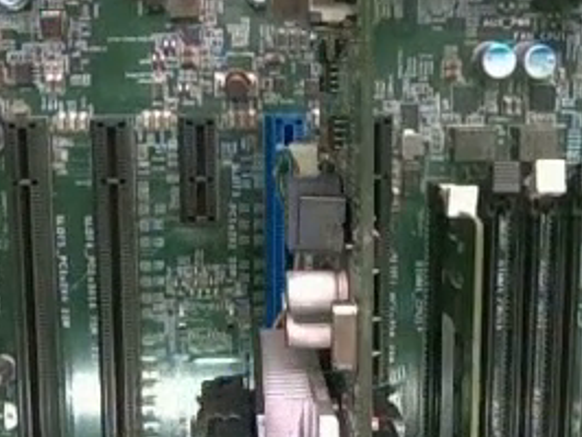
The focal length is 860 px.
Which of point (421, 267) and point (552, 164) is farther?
point (421, 267)

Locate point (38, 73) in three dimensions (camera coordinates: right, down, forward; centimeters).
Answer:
(-6.0, -3.5, 20.0)

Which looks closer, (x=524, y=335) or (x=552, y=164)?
(x=552, y=164)

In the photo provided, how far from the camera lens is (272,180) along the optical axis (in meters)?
0.204

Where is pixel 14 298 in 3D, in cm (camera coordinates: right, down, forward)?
(-6.8, 1.9, 20.8)

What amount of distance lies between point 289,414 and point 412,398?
9.2 centimetres

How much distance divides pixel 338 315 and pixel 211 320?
9.1 centimetres

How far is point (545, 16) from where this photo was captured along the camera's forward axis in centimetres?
20.7

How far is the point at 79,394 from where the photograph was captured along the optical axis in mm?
214

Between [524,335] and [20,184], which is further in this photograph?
[524,335]

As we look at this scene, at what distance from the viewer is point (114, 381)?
214 mm

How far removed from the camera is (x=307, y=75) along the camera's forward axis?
205 mm

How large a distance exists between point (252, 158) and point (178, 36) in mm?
34

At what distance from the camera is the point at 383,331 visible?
21.5 cm

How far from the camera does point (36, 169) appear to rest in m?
0.200

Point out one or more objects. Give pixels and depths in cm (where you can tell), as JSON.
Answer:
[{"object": "green motherboard", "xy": [138, 66], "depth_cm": 20.2}, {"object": "gpu", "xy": [364, 199]}]

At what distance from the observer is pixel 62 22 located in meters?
0.198

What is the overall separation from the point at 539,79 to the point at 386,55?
0.124 feet
